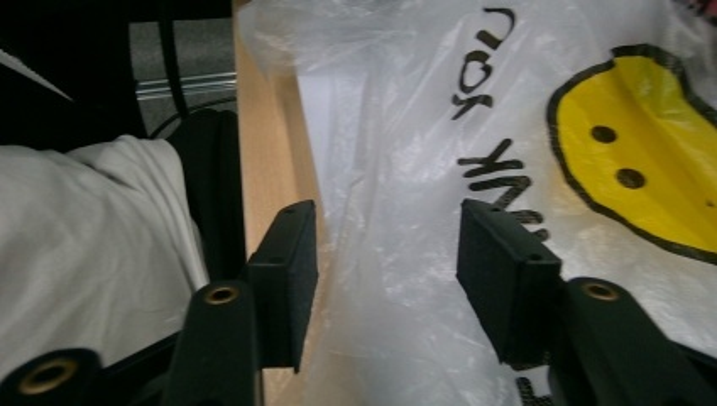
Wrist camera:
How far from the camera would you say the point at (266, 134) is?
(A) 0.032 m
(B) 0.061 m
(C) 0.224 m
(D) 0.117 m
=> C
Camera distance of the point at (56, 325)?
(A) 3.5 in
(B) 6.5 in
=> B
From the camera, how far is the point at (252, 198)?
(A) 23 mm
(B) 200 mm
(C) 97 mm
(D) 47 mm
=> B
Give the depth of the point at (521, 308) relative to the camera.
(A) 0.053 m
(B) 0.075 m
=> B
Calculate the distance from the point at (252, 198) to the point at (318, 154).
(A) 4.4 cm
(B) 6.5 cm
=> A
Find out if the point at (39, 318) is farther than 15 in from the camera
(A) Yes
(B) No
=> B
